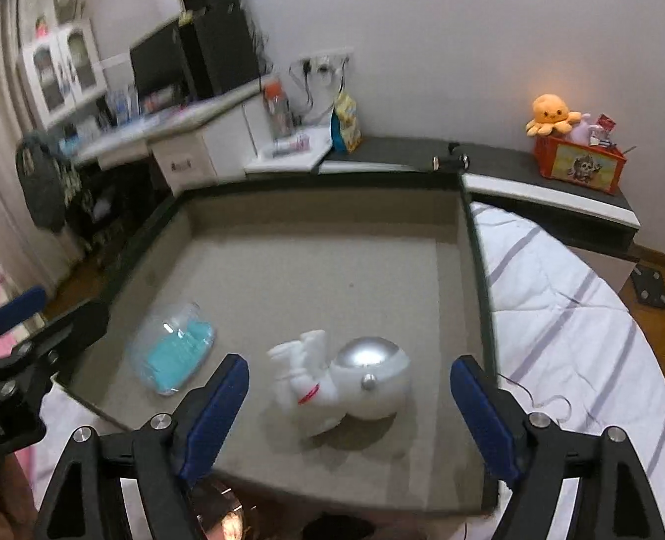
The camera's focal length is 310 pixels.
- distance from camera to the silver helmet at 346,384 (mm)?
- 132 millimetres.
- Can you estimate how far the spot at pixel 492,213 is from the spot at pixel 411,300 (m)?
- 0.139 metres.
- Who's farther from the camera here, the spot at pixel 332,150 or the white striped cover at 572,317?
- The spot at pixel 332,150.
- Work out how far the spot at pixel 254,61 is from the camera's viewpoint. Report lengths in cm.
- 105.4 centimetres.
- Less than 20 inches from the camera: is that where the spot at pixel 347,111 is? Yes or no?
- No.
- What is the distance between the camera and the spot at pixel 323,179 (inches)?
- 10.3 inches.
